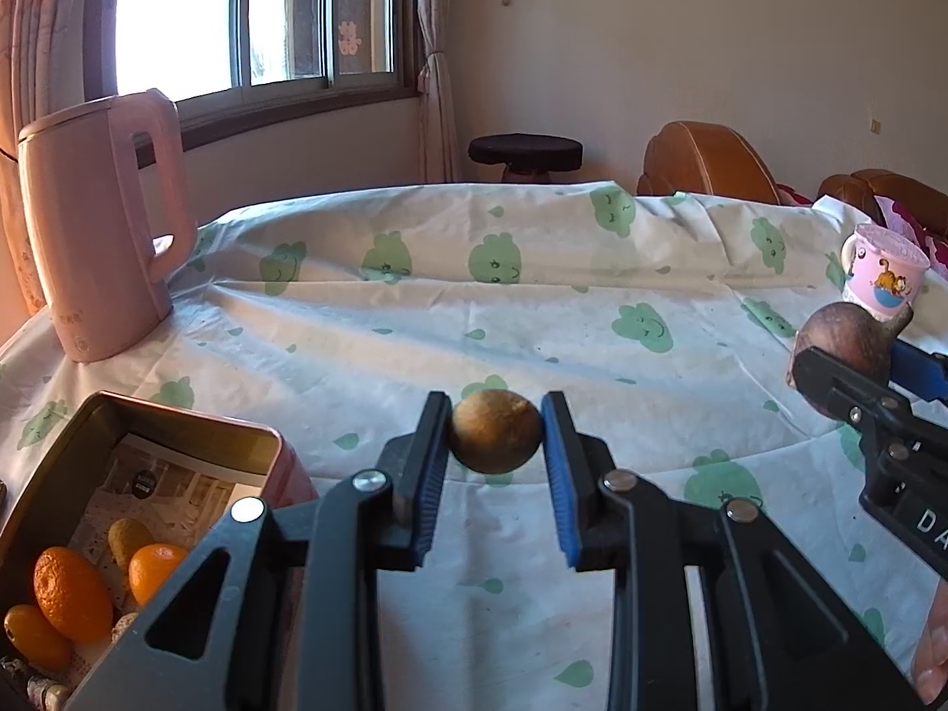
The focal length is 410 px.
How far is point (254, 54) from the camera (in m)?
1.079
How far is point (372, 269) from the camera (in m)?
0.331
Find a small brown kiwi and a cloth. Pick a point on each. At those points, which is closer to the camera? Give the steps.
Small brown kiwi: at (497, 429), depth: about 10.2 cm
Cloth: at (319, 318), depth: about 27.8 cm
Comparison: 10.2 < 27.8
Answer: small brown kiwi
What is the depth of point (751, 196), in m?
1.038
